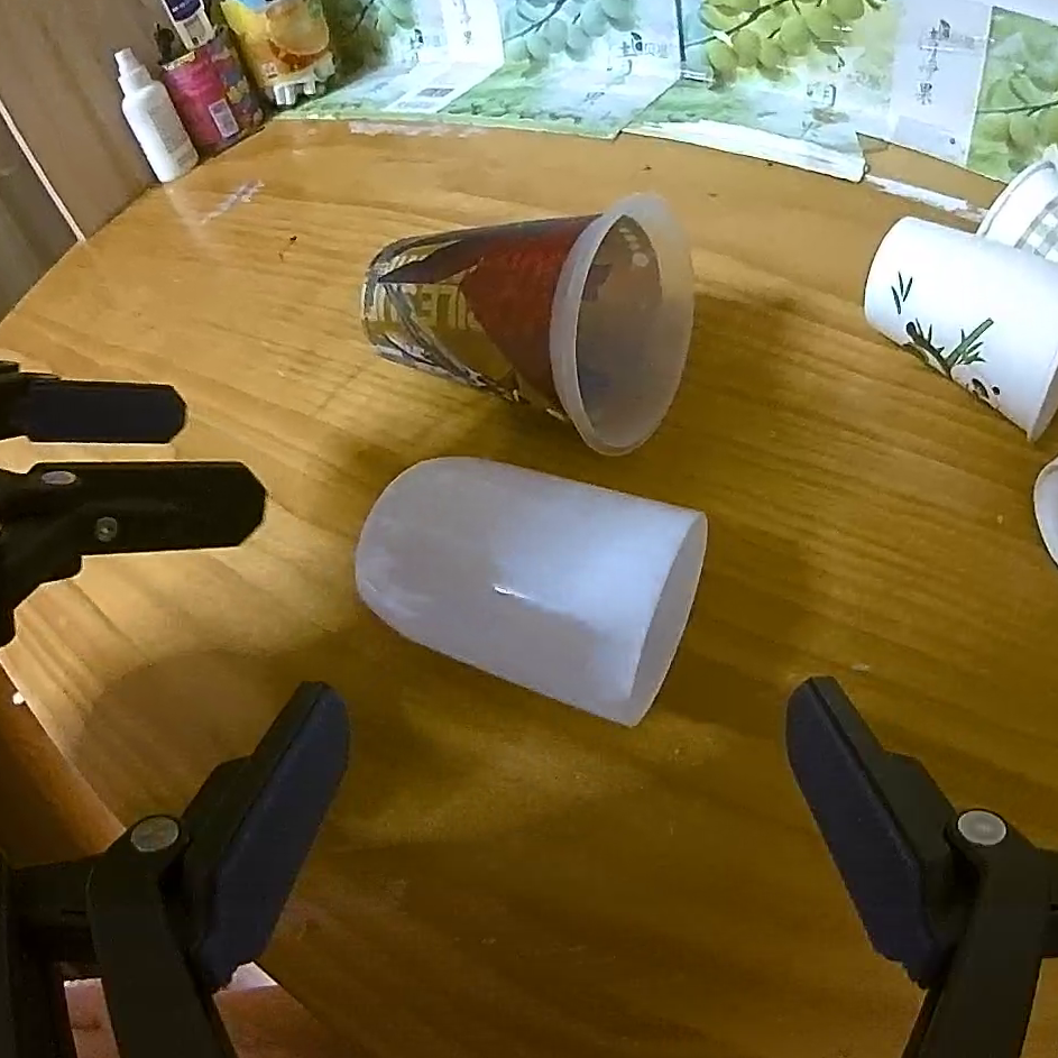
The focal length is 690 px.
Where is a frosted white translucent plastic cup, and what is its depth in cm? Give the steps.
Position in the image: (557, 585)
Edges: (495, 676), (553, 476)
Span in the image = sqrt((553 - 495)**2 + (676 - 476)**2) = 208 px
Physical span ~ 5.5 cm
Distance = focal length * physical span / span in the image = 690 * 5.5 / 208 = 18.2 cm
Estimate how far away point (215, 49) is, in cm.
43.0
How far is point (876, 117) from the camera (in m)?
0.368
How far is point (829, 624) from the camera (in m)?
0.208
